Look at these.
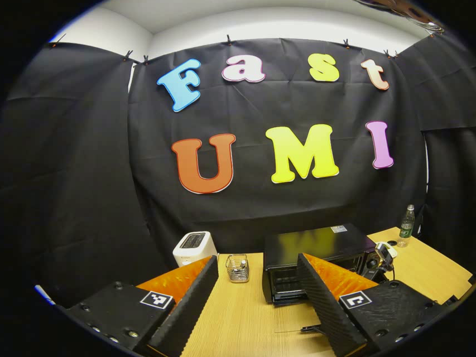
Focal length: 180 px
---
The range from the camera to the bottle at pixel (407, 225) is 0.433 metres.
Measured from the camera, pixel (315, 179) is 0.757 metres away.
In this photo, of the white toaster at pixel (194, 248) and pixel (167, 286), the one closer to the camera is pixel (167, 286).
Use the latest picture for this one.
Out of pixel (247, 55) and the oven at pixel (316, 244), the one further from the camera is pixel (247, 55).
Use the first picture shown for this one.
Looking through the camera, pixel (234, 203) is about 0.801 metres away.
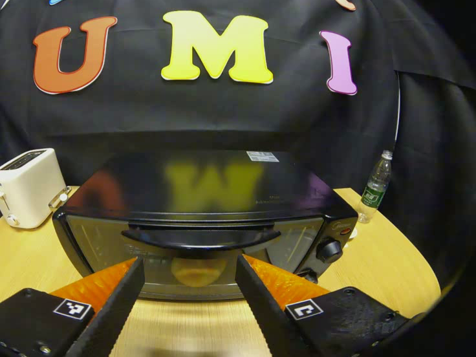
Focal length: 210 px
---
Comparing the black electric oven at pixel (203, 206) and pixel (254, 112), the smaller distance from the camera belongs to the black electric oven at pixel (203, 206).
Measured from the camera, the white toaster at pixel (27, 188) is 0.247 metres away.
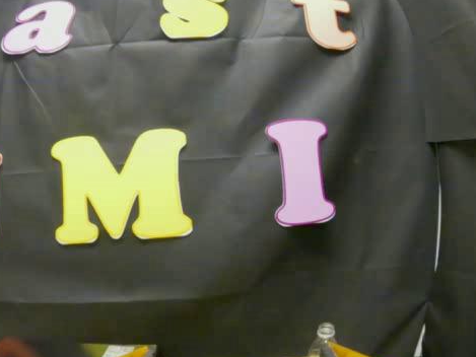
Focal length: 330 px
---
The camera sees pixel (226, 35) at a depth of 0.843 metres.
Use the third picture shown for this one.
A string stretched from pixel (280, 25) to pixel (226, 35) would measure 0.172 metres.
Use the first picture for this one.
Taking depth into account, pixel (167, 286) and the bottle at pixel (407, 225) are 0.793 metres apart.
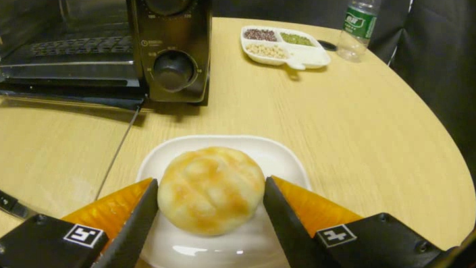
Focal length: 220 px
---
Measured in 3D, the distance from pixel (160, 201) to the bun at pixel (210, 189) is 0.036 metres.
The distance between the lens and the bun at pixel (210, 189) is 0.129 metres.
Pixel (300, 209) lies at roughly 0.116 metres from the camera.
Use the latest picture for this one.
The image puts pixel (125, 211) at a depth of 0.105 metres.
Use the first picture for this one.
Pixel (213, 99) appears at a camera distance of 0.799 metres.
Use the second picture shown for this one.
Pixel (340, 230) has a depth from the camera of 0.202 metres.
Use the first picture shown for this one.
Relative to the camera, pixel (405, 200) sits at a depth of 0.686 metres.
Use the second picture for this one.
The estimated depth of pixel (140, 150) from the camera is 0.517 metres.
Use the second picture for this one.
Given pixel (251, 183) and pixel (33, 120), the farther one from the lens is pixel (33, 120).
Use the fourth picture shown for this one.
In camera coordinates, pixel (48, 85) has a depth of 0.184 metres.
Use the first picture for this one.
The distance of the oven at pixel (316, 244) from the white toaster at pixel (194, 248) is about 0.396 metres.
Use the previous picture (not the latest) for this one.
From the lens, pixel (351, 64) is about 0.864 metres away.
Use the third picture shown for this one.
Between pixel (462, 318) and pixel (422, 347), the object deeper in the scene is pixel (422, 347).
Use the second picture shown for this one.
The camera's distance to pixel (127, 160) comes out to 0.273 metres.
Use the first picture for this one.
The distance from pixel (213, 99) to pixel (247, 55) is 0.358 metres.
